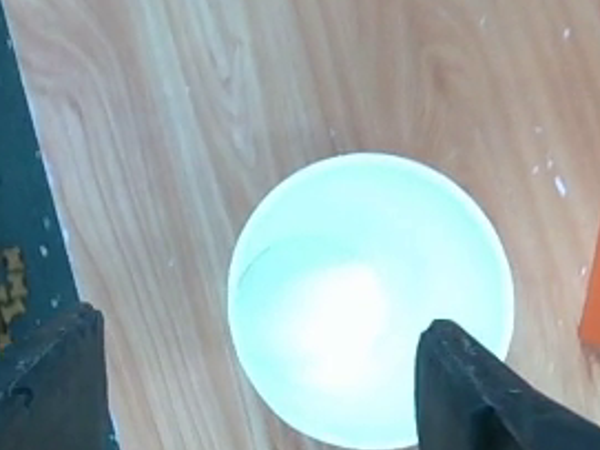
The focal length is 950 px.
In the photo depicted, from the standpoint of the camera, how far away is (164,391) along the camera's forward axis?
378 mm

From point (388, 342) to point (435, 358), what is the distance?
271 mm

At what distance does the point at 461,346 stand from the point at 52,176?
285mm

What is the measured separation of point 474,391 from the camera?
0.11 meters

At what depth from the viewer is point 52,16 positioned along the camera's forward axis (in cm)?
38.7

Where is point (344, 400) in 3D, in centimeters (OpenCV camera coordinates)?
(1.8, 7.0, 38.1)

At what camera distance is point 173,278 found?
1.259ft

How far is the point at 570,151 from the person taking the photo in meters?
0.42

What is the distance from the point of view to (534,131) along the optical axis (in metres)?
0.42

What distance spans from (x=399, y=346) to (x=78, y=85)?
169 mm

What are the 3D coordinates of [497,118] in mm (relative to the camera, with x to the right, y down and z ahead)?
(87, -47, 418)

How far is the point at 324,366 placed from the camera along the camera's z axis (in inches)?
15.19

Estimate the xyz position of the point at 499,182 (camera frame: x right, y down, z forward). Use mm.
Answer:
(87, -18, 415)

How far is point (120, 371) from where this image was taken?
37.6 cm

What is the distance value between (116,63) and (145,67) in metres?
0.01

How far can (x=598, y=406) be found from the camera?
1.346 ft

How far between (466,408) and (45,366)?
0.05 metres

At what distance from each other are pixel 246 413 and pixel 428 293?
0.09 m
